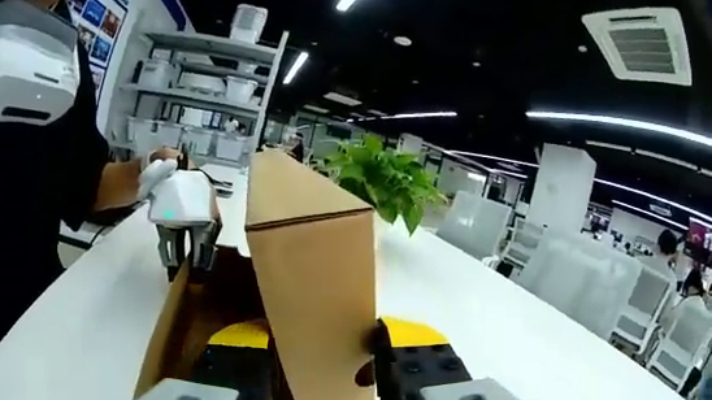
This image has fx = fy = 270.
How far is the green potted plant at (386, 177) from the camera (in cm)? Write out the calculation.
Physical size ≈ 30.7 cm
Edges: (342, 142), (425, 208)
Size in pixels = √((425 - 342)² + (208 - 142)²) = 106 px
Depth = focal length × physical size / size in pixels = 270 × 30.7 / 106 = 78.2 cm
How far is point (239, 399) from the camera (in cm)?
5.6
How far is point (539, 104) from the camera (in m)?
2.90
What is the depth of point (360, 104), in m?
4.90
